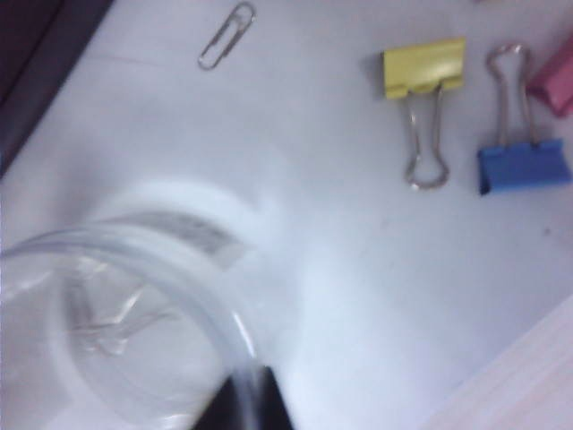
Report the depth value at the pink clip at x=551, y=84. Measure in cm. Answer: Roughly 12.8 cm
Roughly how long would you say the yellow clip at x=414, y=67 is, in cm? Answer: Roughly 2.5 cm
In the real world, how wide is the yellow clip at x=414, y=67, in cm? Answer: Roughly 1.5 cm
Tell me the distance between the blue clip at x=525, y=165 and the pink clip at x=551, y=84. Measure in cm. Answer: Roughly 2.6 cm
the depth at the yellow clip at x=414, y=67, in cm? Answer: Roughly 13.4 cm
